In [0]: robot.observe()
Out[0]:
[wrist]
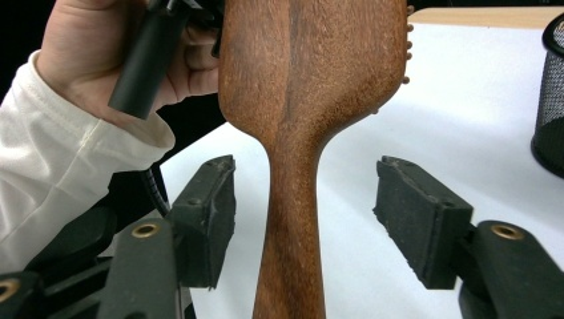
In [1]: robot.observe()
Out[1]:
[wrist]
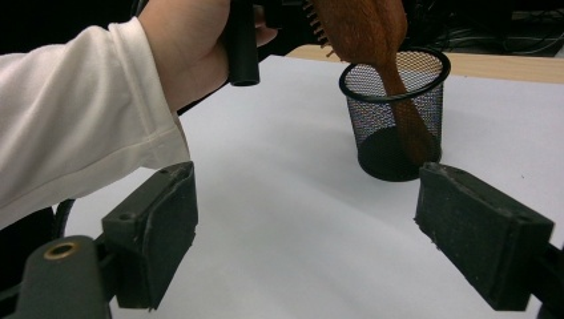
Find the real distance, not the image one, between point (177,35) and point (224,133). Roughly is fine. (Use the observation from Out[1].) 0.28m
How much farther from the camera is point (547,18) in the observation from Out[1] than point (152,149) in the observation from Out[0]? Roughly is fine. 1.06m
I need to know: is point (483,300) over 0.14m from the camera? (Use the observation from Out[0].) No
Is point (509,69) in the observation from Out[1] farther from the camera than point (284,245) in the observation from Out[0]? Yes
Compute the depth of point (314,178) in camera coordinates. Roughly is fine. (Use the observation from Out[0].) 0.10m
